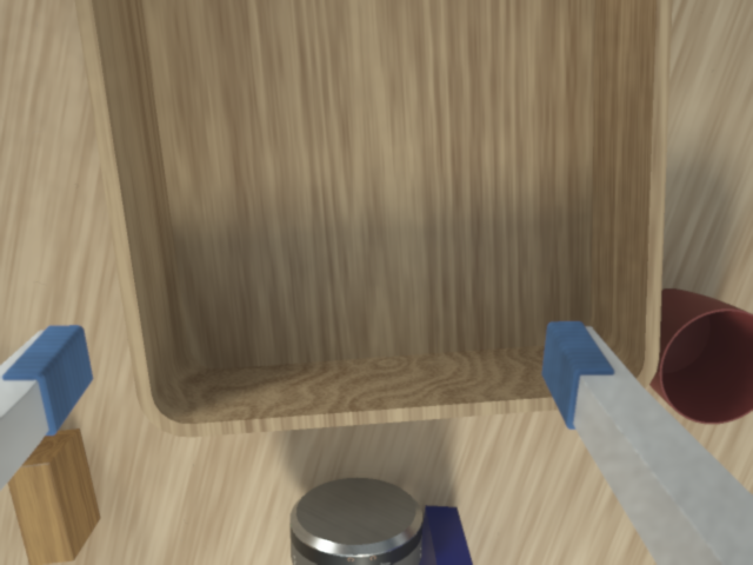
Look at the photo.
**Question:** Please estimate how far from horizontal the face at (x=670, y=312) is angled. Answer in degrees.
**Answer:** 87

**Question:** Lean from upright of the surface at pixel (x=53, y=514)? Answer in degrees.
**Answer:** 89

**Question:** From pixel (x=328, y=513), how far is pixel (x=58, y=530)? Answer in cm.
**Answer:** 16.9

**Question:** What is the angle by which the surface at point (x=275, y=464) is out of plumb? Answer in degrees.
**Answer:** 90

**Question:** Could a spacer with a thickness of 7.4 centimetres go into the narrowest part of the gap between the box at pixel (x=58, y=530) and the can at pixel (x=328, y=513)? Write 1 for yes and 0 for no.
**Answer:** 1

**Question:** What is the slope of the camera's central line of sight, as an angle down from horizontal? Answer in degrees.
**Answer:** 76

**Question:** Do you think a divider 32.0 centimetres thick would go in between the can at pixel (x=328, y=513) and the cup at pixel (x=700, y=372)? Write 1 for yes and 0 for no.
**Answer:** 0

